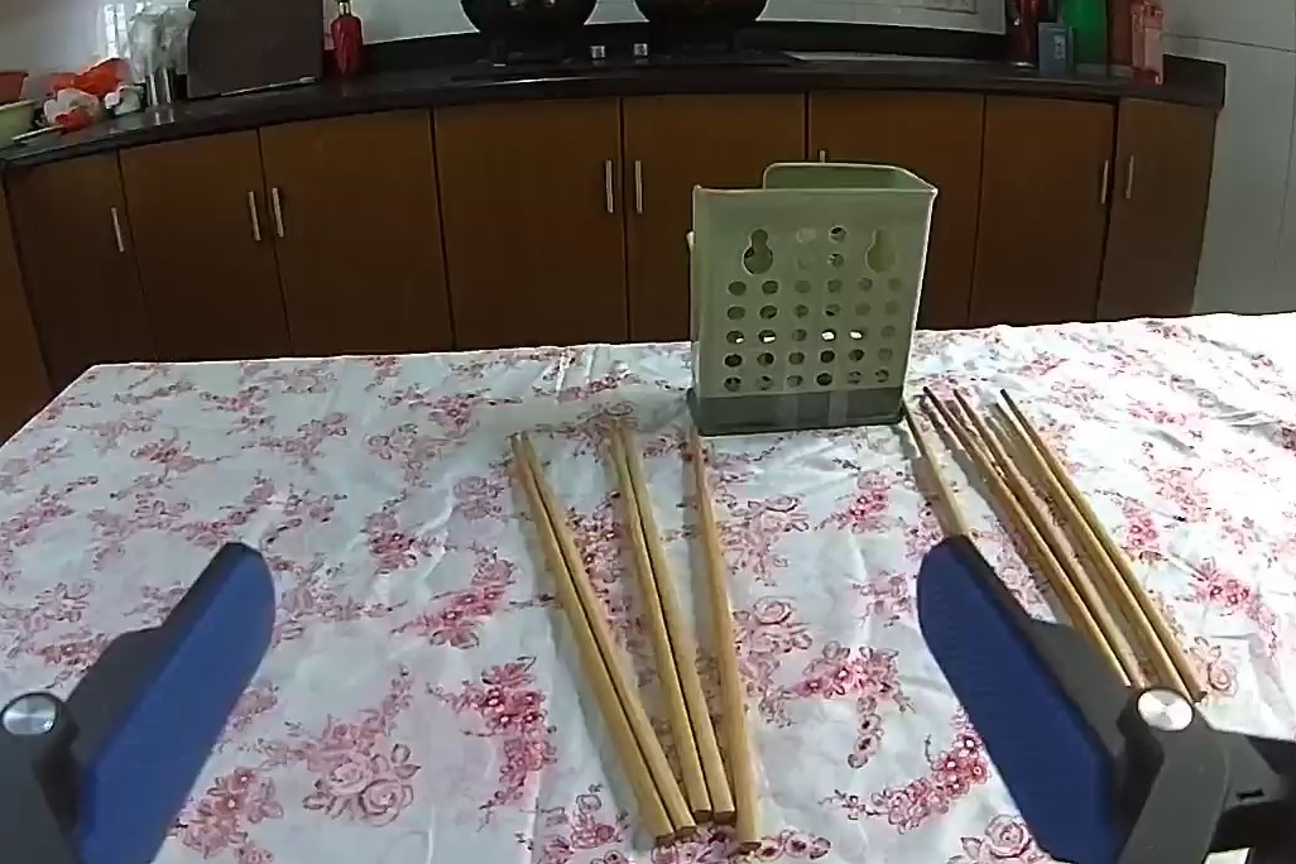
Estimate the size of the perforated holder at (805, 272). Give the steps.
True size ≈ 15.6 cm
Opposite edges: (812, 163), (814, 427)
Size in the image = √((814 - 812)² + (427 - 163)²) = 264 px
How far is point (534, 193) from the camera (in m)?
1.55
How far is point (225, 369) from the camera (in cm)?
54.6
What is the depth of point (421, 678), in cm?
27.2
